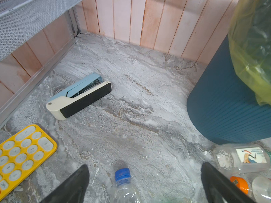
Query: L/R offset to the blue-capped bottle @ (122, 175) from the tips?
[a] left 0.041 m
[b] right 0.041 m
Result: [a]
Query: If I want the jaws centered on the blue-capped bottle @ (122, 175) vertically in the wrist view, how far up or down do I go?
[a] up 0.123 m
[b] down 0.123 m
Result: [b]
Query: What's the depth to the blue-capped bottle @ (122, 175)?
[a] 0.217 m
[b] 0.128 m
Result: [a]
